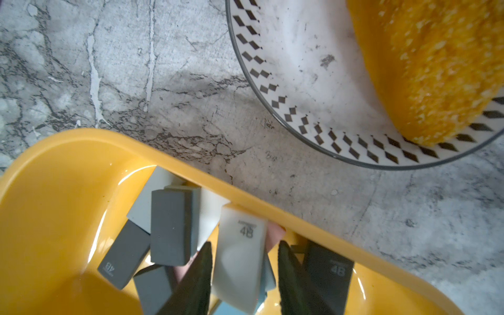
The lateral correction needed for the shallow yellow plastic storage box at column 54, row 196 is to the left.
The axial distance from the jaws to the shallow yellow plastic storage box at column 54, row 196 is 0.8 inches.
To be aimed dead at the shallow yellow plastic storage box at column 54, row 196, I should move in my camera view up.
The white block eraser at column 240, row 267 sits 0.3 inches from the gripper's fingertips.
